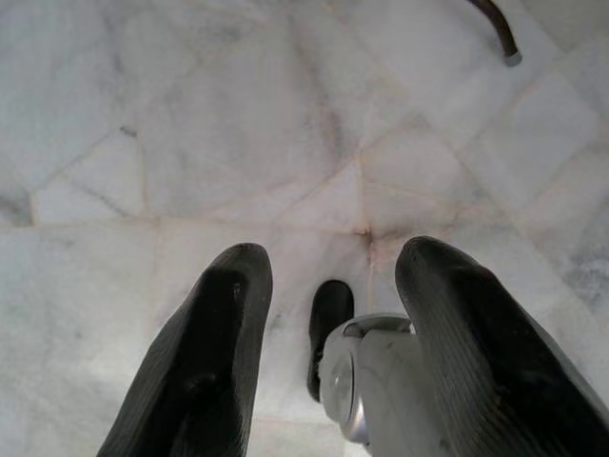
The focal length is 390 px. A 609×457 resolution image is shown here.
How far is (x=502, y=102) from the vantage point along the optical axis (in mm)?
694

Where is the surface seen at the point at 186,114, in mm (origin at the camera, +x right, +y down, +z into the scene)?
(-213, -199, 671)

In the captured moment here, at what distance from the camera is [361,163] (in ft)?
2.200

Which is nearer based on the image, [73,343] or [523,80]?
[73,343]

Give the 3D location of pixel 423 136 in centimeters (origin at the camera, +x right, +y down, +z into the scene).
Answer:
(20.3, -16.2, 67.9)

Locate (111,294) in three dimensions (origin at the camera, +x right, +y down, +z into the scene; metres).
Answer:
(-0.326, 0.109, 0.638)

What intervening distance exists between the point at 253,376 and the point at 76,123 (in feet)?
2.429

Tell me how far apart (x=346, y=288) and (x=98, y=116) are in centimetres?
52.1

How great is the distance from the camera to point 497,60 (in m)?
0.709

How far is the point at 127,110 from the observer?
671 millimetres

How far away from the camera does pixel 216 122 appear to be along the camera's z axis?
671 millimetres

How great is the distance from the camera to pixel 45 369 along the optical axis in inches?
24.69

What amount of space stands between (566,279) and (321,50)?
0.587 meters

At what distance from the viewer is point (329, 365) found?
1.127 feet

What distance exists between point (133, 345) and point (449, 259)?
660mm

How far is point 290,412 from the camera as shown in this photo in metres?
0.624

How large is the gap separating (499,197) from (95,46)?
0.764m

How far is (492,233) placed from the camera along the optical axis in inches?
26.13

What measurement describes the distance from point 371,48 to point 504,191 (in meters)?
0.349
